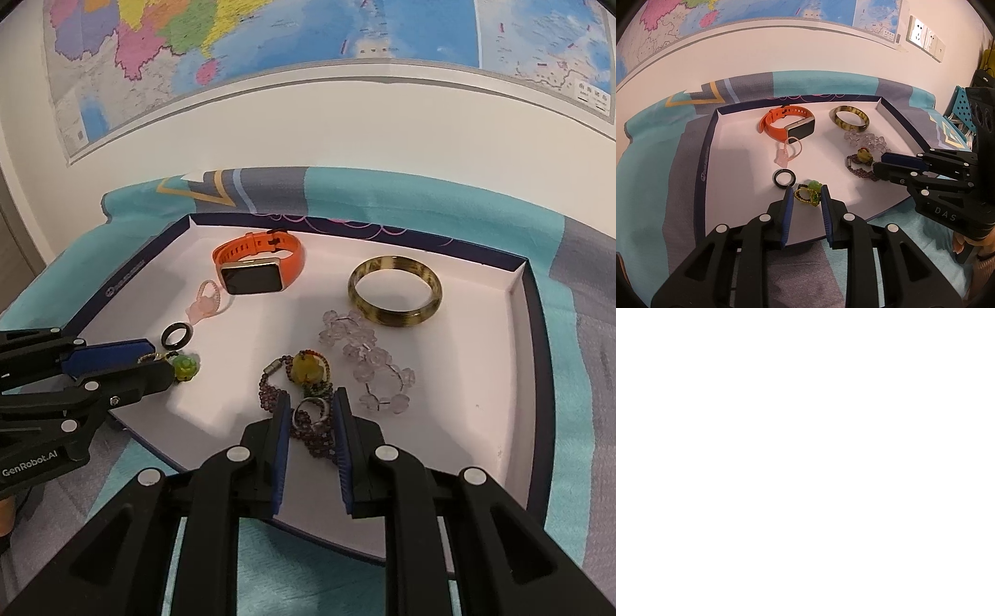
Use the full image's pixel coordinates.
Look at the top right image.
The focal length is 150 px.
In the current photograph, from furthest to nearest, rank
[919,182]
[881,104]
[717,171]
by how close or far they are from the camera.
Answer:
[881,104]
[717,171]
[919,182]

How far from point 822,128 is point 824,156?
0.051 meters

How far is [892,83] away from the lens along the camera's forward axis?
0.321 m

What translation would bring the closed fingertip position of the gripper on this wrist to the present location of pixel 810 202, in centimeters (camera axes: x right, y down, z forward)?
(0.4, 1.1, 0.0)

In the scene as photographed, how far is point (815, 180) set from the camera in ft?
0.467

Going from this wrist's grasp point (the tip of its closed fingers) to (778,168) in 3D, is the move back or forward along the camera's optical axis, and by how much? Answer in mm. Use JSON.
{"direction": "forward", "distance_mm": 25}

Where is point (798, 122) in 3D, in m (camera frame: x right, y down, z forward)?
(-0.010, -0.036, 0.171)

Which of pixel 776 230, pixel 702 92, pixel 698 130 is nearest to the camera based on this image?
pixel 776 230

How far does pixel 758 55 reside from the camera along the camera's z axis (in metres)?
0.215

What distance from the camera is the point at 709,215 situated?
10.1 centimetres

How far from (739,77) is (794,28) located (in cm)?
13.6

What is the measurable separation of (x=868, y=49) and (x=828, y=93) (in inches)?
6.02

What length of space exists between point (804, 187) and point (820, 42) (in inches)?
10.50

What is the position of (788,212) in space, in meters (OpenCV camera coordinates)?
(-0.012, 0.040, 0.092)

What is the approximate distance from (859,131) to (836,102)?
0.066 metres

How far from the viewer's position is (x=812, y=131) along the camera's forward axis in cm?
19.3

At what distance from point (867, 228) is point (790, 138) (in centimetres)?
12.8

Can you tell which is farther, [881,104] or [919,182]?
[881,104]

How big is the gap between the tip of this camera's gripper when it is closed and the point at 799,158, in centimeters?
4.7

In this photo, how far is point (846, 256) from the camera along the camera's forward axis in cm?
10.2

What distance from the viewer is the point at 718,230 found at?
0.063 metres

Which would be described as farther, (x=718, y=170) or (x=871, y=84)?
(x=871, y=84)

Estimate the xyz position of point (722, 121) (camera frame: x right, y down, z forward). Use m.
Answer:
(-0.125, -0.047, 0.188)

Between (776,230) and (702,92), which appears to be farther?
(702,92)

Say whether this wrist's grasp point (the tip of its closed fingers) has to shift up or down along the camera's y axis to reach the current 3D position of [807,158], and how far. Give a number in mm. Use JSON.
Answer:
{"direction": "up", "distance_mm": 28}

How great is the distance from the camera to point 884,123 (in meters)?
0.240

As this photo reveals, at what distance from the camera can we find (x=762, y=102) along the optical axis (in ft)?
0.646
